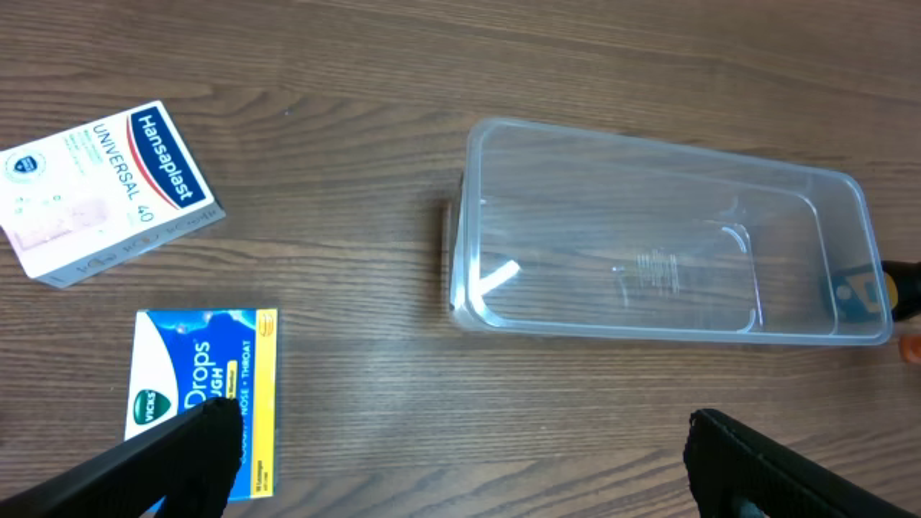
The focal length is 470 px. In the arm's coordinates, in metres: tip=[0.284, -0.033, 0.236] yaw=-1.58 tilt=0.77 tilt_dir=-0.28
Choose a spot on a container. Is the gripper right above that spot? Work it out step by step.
Container: at (628, 238)
Spot straight below the gripper: (368, 401)
Offset right in the image ≈ 0.216 m
Offset up in the image ≈ 0.140 m
Image right, in the arm's axes = (cos(yaw), sin(yaw)) = (cos(-1.58), sin(-1.58)) = (-0.009, -1.000)
Image up, in the arm's axes = (-sin(yaw), cos(yaw)) = (1.000, -0.009)
Move = offset right × image right + offset up × image up = 0.216 × (-0.009, -1.000) + 0.140 × (1.000, -0.009) = (0.138, -0.217) m
Goal = tip + move = (0.284, -0.033) + (0.138, -0.217) = (0.422, -0.250) m
Distance to move = √(0.138² + (-0.217)²) = 0.257 m
Lined up (within 0.02 m)? 0.257 ≥ 0.02, so no
